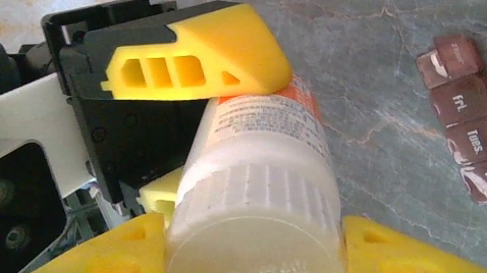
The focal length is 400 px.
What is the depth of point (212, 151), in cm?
9.6
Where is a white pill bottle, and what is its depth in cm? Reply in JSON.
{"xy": [255, 265], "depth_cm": 7.7}
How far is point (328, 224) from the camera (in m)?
0.078
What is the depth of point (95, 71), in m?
0.145
